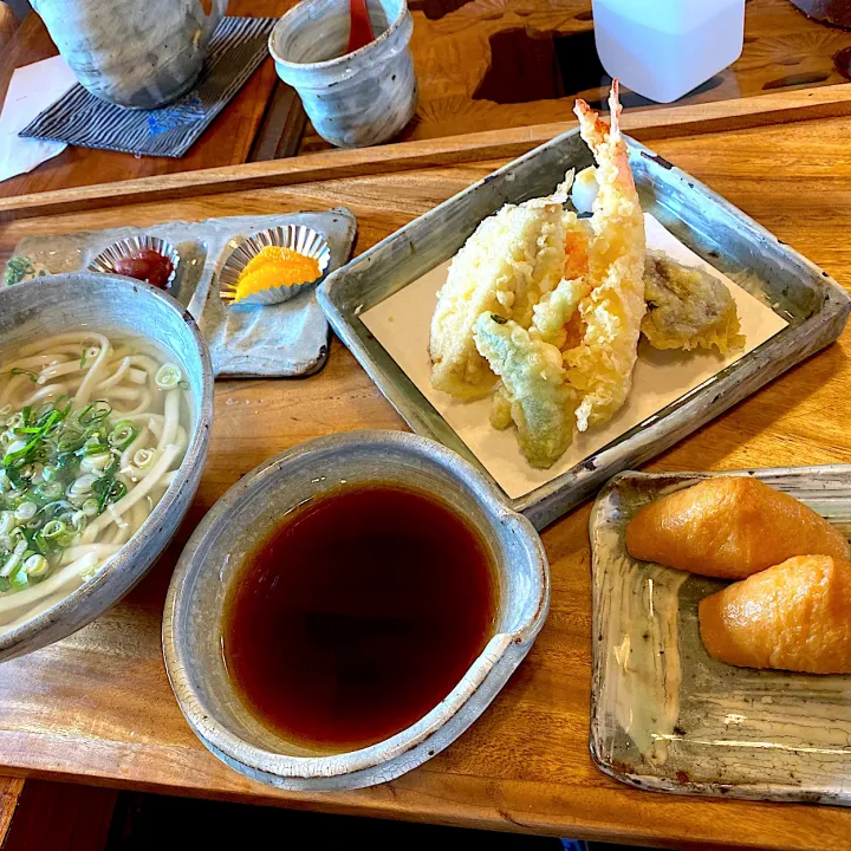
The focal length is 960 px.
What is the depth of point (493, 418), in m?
0.357
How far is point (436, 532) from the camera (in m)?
0.330
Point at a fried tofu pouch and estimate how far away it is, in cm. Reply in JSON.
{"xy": [818, 622], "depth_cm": 27.6}
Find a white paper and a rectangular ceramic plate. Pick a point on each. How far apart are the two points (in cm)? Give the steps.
White paper: at (644, 395), depth ≈ 35.5 cm
Rectangular ceramic plate: at (682, 220), depth ≈ 39.9 cm
Gap in the image plane ≈ 7.9 cm
Depth gap = 39.9 - 35.5 = 4.4 cm
Total distance = √(gap in the image plane² + depth gap²) = √(7.9² + 4.4²) = 9.0 cm
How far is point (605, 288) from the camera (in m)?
0.350
